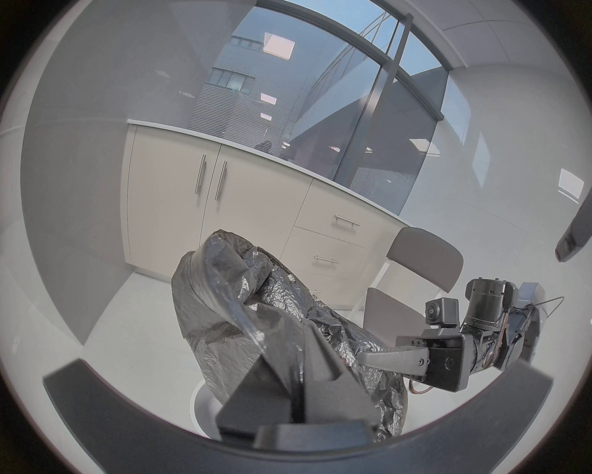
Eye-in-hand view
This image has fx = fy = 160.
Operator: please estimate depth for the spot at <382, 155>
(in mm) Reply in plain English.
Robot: The distance between the lens and the spot at <382, 155> is 1171 mm.
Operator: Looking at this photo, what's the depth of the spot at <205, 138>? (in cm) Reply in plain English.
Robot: The z-distance from the camera to the spot at <205, 138> is 45.9 cm.
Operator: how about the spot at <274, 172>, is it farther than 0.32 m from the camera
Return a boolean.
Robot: True
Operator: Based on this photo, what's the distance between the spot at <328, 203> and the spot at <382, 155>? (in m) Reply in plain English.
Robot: The Euclidean distance from the spot at <328, 203> to the spot at <382, 155> measures 0.952 m.
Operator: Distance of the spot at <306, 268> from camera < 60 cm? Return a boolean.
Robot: False
